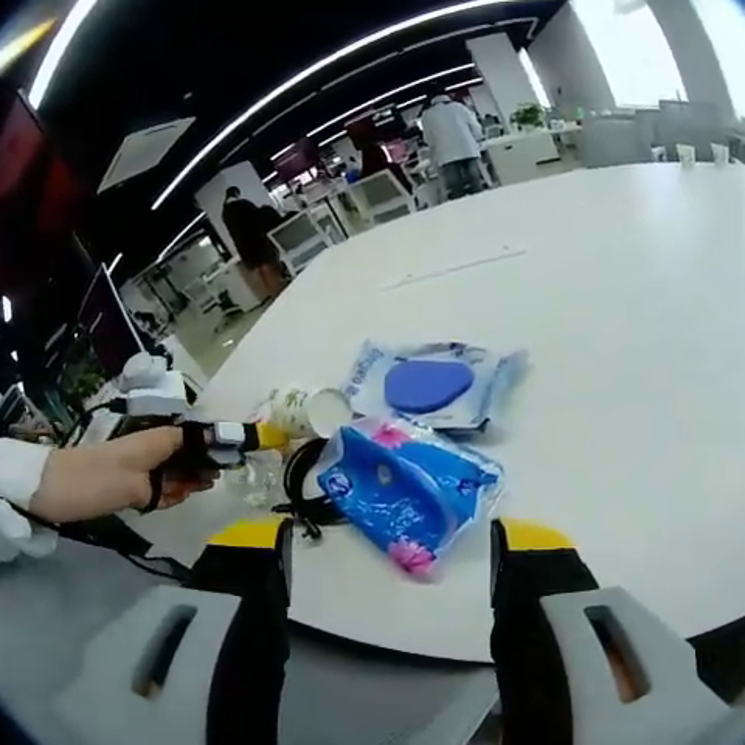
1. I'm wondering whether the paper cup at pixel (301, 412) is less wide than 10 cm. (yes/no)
Yes
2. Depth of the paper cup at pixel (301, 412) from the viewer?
Approximately 32 cm
